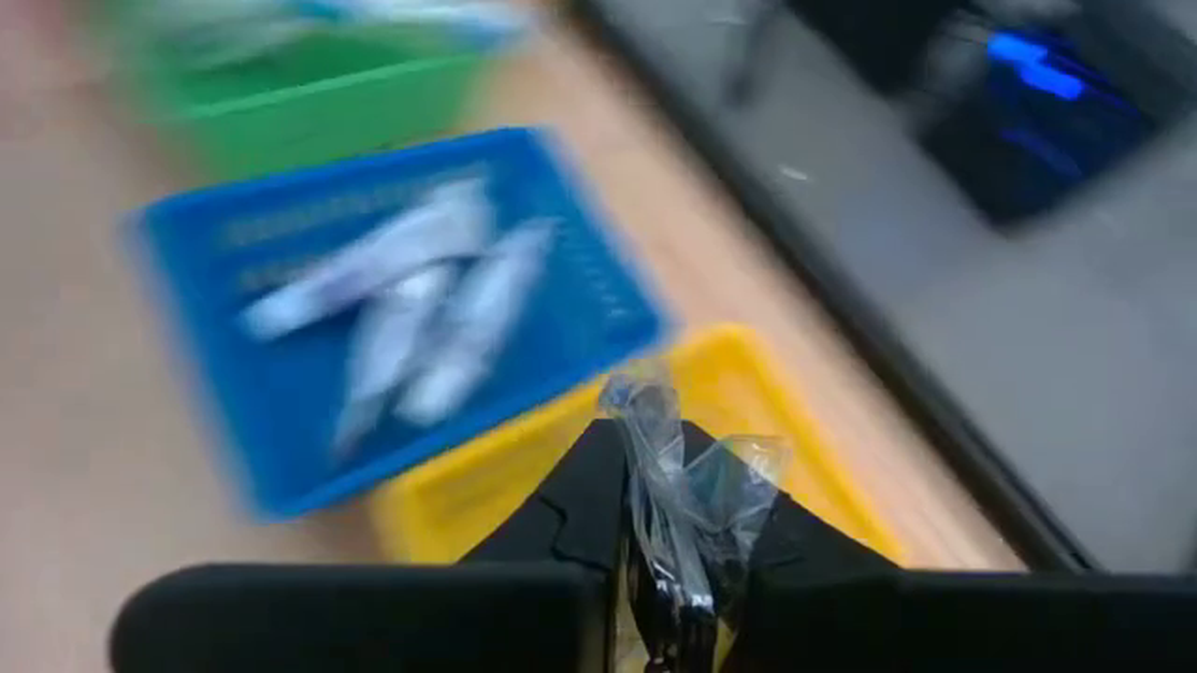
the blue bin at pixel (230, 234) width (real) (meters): 0.150
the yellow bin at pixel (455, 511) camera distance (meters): 0.219
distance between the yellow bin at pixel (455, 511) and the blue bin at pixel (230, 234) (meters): 0.125
